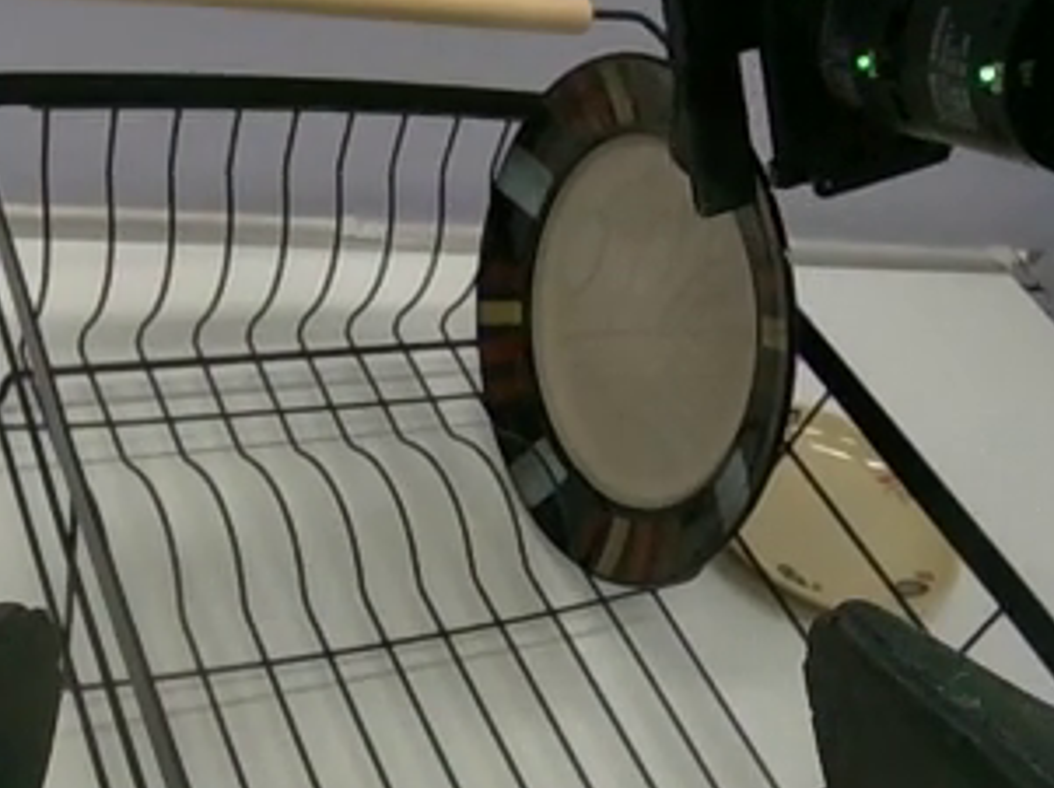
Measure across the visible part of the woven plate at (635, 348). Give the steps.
Physical span ≈ 21.8 cm
Opposite edges: (637, 57), (637, 586)
Span in the image = 586 − 57 = 529 px
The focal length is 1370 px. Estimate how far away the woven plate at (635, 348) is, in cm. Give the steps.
Depth = focal length × physical span / span in the image = 1370 × 21.8 / 529 = 56.5 cm
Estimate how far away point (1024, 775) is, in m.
0.094
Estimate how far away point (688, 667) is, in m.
0.616
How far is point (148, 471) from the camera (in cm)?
60.1
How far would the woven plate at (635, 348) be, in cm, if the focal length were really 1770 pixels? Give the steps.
Depth = focal length × physical span / span in the image = 1770 × 21.8 / 529 = 72.9 cm
